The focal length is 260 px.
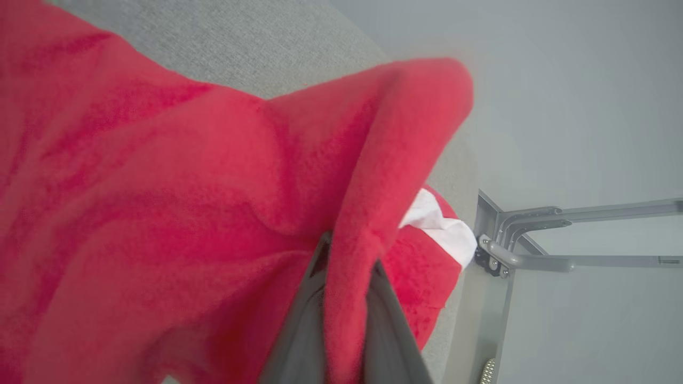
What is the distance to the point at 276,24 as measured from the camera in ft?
0.624

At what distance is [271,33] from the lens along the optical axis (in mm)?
187

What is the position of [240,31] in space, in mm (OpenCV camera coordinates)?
(-67, -107, 175)

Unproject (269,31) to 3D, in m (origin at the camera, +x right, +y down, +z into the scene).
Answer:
(-0.050, -0.114, 0.186)

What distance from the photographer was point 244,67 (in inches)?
6.77

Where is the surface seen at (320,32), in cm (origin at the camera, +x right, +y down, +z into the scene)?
(-1.5, -12.8, 21.1)

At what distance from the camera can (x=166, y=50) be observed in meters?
0.147

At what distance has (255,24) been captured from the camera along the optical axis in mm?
181

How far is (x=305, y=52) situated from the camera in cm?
19.9

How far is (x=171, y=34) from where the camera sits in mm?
150

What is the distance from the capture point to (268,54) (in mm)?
183

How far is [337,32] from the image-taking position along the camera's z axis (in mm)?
221
